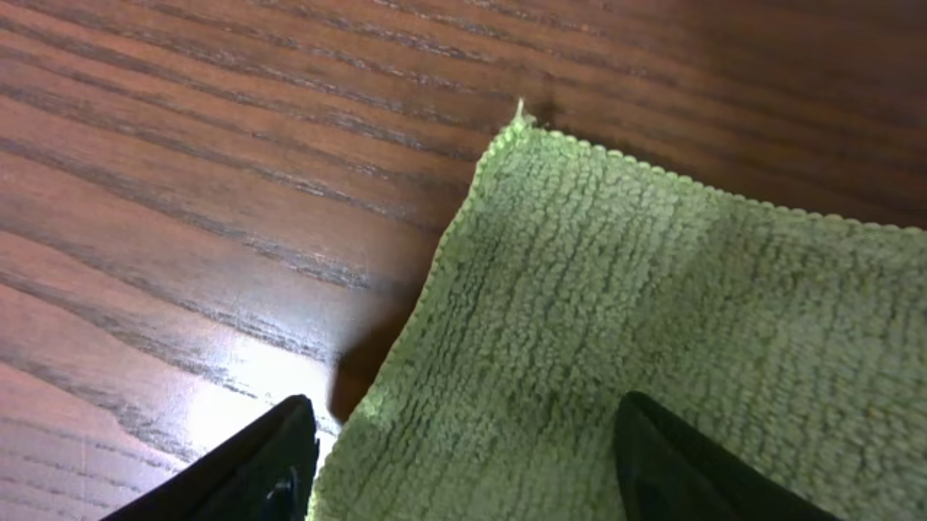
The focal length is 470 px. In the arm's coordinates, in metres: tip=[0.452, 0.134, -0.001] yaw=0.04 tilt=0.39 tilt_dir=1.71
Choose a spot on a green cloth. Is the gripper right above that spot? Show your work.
Green cloth: pixel (623, 280)
Where the gripper would land: (459, 423)
Offset right in the picture ≈ 0.033 m
Offset up in the picture ≈ 0.031 m
Picture right, in the arm's axes = (cos(yaw), sin(yaw)) = (cos(0.04), sin(0.04)) = (0.999, 0.040)
Picture up, in the arm's axes = (-sin(yaw), cos(yaw)) = (-0.040, 0.999)
Move = offset right × picture right + offset up × picture up = 0.033 × (0.999, 0.040) + 0.031 × (-0.040, 0.999) = (0.032, 0.032) m
Target = tip + move = (0.452, 0.134) + (0.032, 0.032) = (0.484, 0.166) m
Distance to move = √(0.032² + 0.032²) = 0.045 m
Lined up (within 0.02 m)? 0.045 ≥ 0.02, so no
